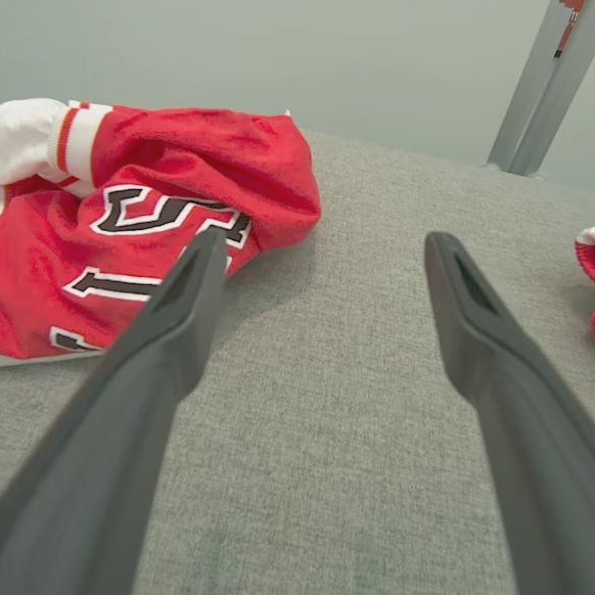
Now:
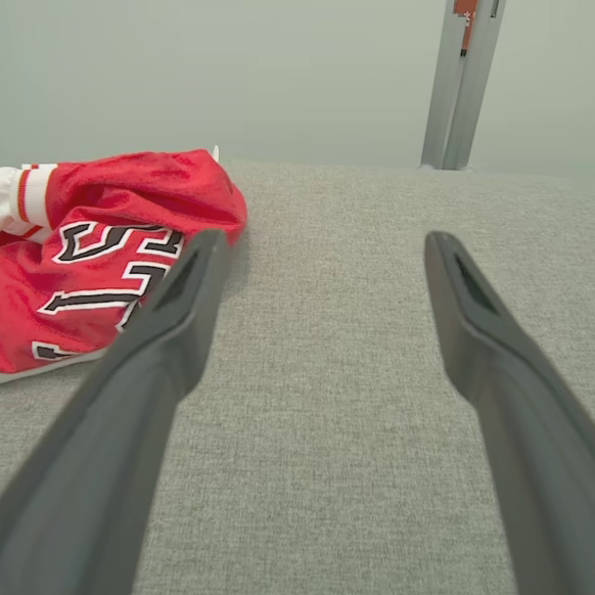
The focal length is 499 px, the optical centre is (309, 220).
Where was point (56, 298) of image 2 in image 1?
[88, 275]
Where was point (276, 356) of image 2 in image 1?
[342, 389]
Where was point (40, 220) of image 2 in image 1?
[81, 173]
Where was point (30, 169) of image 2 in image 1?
[78, 107]
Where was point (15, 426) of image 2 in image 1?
[17, 428]
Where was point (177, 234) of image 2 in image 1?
[245, 218]
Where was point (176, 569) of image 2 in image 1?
out of view
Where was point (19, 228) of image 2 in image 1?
[56, 175]
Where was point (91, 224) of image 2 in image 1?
[144, 190]
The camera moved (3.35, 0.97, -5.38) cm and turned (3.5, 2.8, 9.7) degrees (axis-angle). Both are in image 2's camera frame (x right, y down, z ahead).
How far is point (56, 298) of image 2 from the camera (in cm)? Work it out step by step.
In image 1: (88, 275)
Lens distortion: small
With the camera's turn undone = (88, 275) rotated by (-3.5, -2.8, -9.7) degrees = (71, 348)
Parallax in y = 348 − 298 = 50 px
Pixels from centre = 348 − 220 = 128 px
Depth = (focal length × move down − pixels from centre × move ahead) / parallax = (499 × 0.97 − 128 × (-5.38)) / 50 = (484.03 − (-688.64)) / 50 = 1172.67 / 50 = 23.5 cm
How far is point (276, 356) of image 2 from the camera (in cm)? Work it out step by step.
In image 1: (342, 389)
Lens distortion: small
With the camera's turn undone = (342, 389) rotated by (-3.5, -2.8, -9.7) degrees = (349, 417)
Parallax in x = 349 − 276 = 73 px
Pixels from centre = 349 − 309 = 40 px
Depth = (focal length × move right − pixels from centre × move ahead) / parallax = (499 × 3.35 − 40 × (-5.38)) / 73 = (1671.65 − (-215.2)) / 73 = 1886.85 / 73 = 25.8 cm
